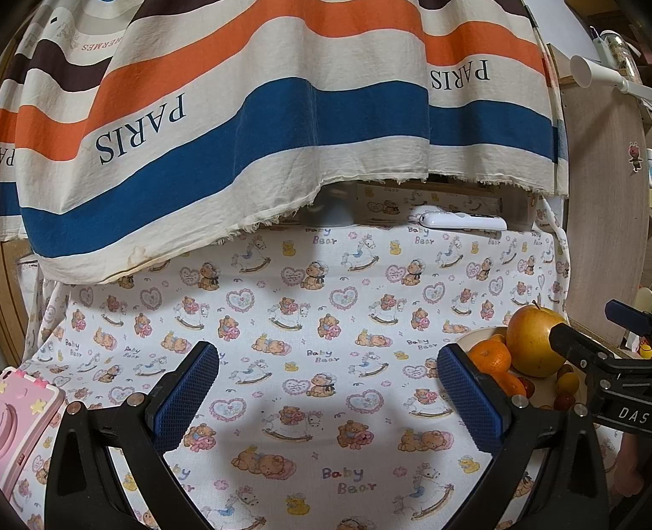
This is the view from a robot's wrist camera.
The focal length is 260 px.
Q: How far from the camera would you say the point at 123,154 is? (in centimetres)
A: 20.9 cm or so.
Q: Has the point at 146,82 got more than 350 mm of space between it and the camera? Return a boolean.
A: false
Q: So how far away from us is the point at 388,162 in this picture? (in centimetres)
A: The camera is 24.6 cm from the point at 388,162.
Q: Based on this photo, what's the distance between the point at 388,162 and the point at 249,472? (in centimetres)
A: Roughly 30.3 cm in a straight line.
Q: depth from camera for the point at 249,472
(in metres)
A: About 0.141 m from the camera.
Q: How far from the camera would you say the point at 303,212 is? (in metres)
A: It's 0.331 m away.
